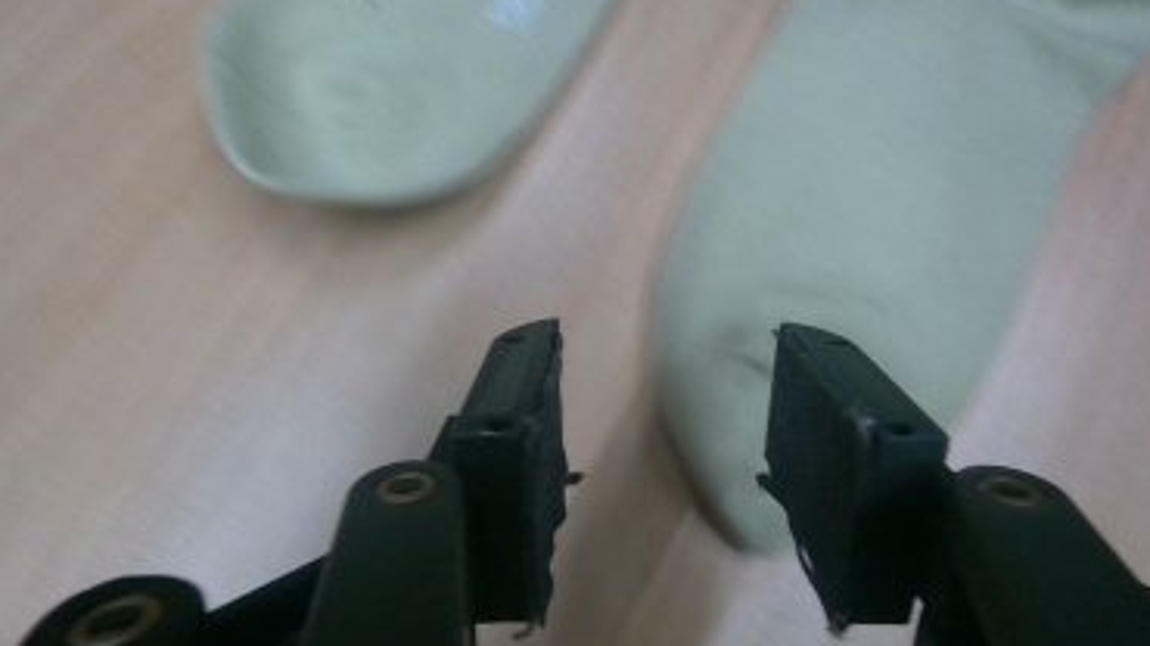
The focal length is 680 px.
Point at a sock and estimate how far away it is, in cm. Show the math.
Pixel: (878, 181)
Opposite edges: (725, 130), (1014, 294)
Size in pixels = √((1014 − 725)² + (294 − 130)²) = 332 px
Real size ≈ 7.5 cm
Depth = focal length × real size ÷ size in pixels = 680 × 7.5 ÷ 332 = 15.4 cm
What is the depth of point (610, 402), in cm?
14.4
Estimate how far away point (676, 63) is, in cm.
16.4
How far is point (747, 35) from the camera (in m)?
0.167
